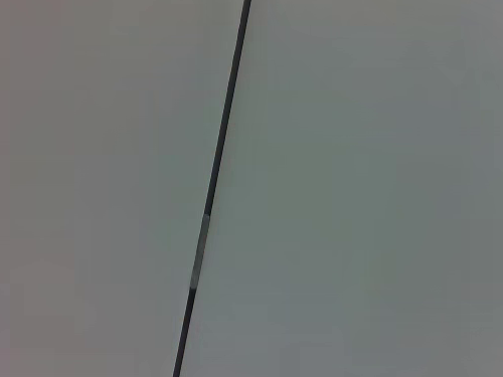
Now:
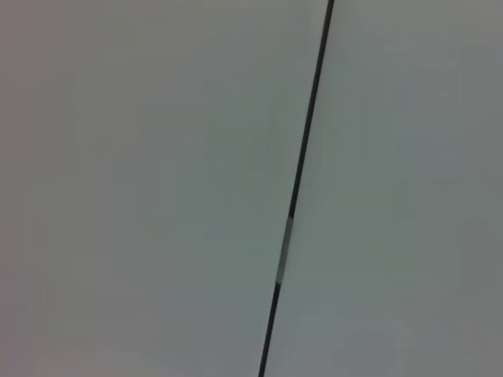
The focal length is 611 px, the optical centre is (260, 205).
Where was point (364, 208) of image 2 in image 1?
[289, 205]
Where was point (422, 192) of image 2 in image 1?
[351, 187]
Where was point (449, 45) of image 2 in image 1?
[380, 26]
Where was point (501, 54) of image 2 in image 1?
[436, 37]
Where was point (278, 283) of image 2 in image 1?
[192, 288]
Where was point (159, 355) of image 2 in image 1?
[56, 372]
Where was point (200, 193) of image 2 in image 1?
[103, 187]
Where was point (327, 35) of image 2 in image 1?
[247, 11]
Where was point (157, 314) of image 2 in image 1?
[54, 325]
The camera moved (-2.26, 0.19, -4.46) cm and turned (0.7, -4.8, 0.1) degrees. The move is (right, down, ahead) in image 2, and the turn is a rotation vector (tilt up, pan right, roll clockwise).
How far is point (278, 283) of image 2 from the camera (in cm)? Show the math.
In image 1: (192, 288)
Lens distortion: small
Without the rotation = (192, 288) rotated by (-0.7, 4.8, -0.1) degrees = (244, 295)
Parallax in x = 244 - 278 = -34 px
Pixels from centre = 244 - 260 = -16 px
Depth = (focal length * move right - pixels from centre * move ahead) / parallax = (611 * (-2.26) - (-16) * (-4.46)) / (-34) = (-1380.86 - 71.36) / (-34) = -1452.22 / (-34) = 42.7 cm
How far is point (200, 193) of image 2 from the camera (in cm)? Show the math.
In image 1: (103, 187)
Lens distortion: small
Without the rotation = (103, 187) rotated by (-0.7, 4.8, -0.1) degrees = (157, 195)
Parallax in x = 157 - 200 = -43 px
Pixels from centre = 157 - 260 = -103 px
Depth = (focal length * move right - pixels from centre * move ahead) / parallax = (611 * (-2.26) - (-103) * (-4.46)) / (-43) = (-1380.86 - 459.38) / (-43) = -1840.24 / (-43) = 42.8 cm
